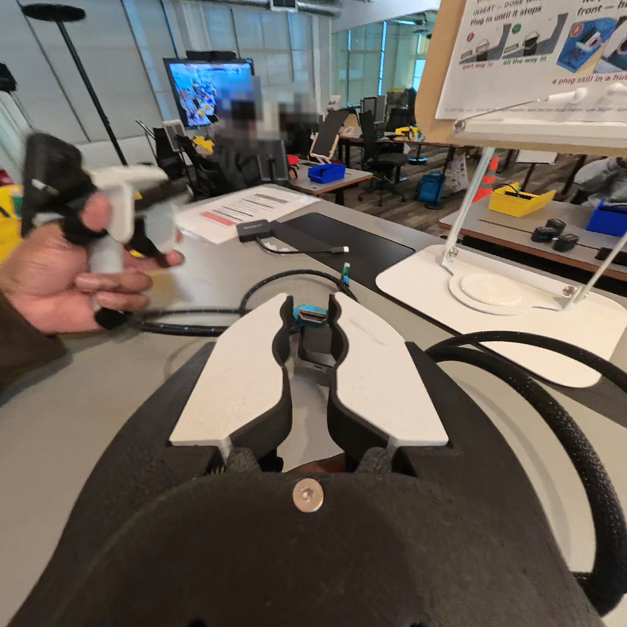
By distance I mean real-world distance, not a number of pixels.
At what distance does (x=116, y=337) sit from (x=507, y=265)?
19.31 inches

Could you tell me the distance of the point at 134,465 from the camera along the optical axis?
0.06m

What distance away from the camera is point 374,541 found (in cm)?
4.4

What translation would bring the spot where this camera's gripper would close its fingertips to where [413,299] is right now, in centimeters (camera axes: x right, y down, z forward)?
(11.9, -0.8, 16.6)

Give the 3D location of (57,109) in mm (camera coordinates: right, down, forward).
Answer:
(-4183, -3339, 4307)

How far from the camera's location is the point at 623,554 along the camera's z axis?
7.4 centimetres

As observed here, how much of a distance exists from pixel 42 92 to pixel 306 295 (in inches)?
262.23

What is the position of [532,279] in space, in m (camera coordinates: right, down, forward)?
(0.270, -0.042, 0.325)

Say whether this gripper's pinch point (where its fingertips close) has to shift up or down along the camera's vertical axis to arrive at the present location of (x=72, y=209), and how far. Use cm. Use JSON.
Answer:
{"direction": "up", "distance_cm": 8.1}

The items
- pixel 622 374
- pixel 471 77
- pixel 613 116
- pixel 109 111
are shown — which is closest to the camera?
pixel 622 374

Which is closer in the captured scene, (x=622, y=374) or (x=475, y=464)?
(x=475, y=464)

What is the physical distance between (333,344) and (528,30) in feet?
1.12

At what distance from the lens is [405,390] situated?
0.249 feet

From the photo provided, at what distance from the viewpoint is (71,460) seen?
0.19 meters

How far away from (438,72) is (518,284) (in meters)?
0.26

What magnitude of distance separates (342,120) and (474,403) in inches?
123.28

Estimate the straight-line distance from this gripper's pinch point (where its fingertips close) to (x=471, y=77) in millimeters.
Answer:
314

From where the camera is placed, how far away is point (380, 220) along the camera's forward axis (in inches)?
19.91

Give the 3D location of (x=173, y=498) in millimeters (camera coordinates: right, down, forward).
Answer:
(-26, 35, 49)

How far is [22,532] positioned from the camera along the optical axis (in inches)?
6.41

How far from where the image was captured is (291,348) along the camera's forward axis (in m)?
0.27

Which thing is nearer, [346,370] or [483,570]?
[483,570]

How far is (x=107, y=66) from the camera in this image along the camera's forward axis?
4317 mm

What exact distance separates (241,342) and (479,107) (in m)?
0.35

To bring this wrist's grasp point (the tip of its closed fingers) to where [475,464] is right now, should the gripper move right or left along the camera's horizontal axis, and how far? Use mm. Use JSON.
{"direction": "right", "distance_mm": 37}

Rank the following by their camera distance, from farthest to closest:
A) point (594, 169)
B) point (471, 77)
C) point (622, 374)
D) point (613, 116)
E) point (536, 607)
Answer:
point (594, 169)
point (471, 77)
point (613, 116)
point (622, 374)
point (536, 607)

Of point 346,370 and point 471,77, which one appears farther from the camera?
point 471,77
